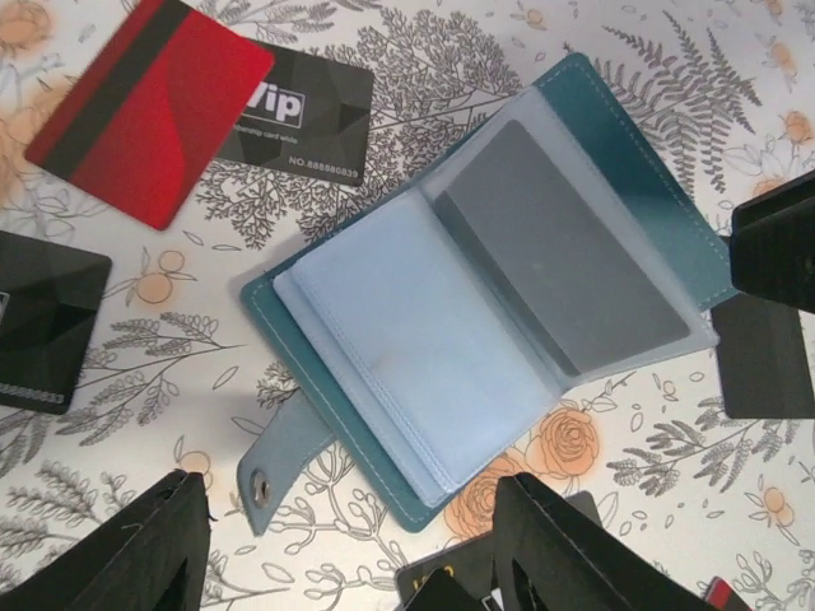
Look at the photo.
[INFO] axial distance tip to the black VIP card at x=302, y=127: 15.1 cm
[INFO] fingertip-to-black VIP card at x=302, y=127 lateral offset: left by 2.0 cm
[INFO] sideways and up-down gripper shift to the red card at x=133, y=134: left by 7.9 cm; up by 4.4 cm
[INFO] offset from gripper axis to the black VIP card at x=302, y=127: left by 2.0 cm; up by 4.3 cm
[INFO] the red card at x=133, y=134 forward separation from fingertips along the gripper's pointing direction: 13.0 cm
